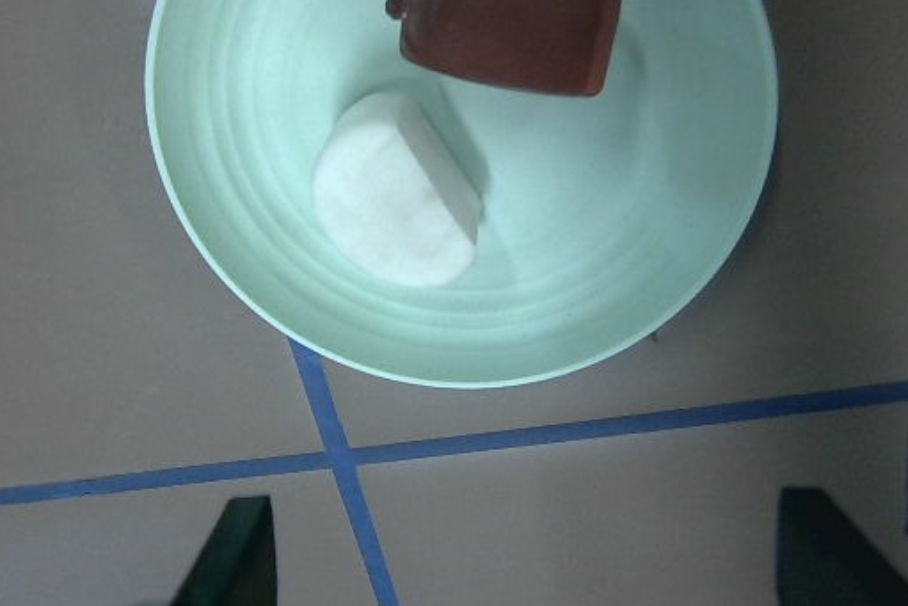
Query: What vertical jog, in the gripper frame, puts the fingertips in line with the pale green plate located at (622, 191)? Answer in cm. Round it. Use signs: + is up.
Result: 5
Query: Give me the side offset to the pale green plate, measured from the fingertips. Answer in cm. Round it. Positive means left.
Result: -4
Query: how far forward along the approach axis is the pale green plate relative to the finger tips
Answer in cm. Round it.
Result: 13
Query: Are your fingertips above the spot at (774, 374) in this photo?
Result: no
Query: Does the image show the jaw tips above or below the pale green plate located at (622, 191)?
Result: below
